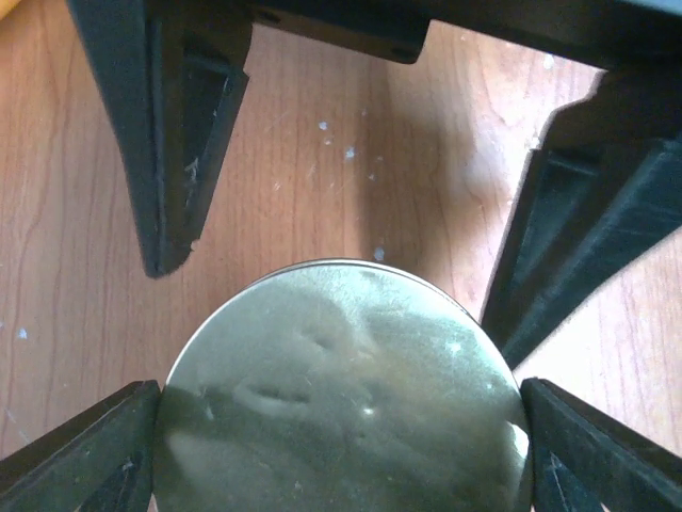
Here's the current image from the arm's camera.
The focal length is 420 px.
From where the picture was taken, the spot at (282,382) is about 9.0 centimeters away.
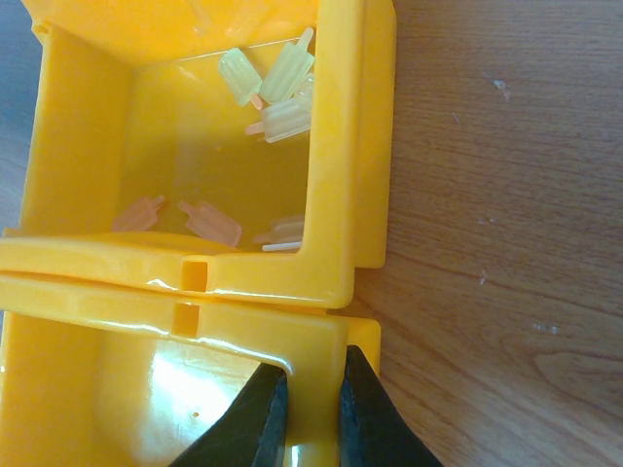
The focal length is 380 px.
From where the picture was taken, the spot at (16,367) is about 16.3 centimeters away.
